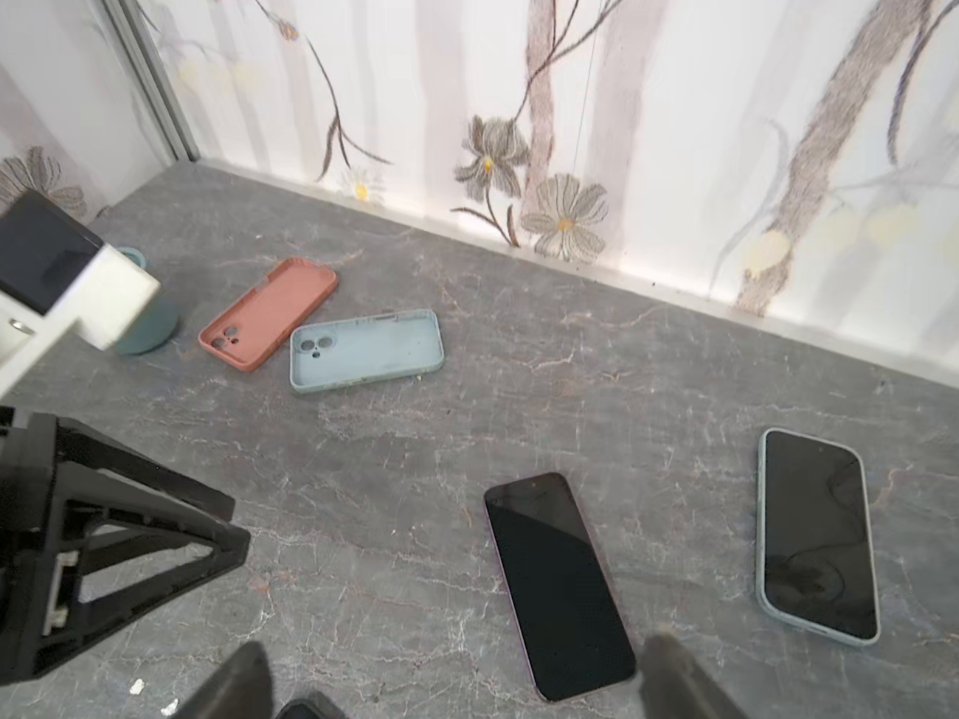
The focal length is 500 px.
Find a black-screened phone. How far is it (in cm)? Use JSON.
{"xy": [564, 608], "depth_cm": 35.0}
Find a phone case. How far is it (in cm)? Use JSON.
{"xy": [279, 303], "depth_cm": 55.0}
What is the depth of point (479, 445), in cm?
44.0
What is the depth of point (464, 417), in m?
0.459
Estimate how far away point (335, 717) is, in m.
0.324
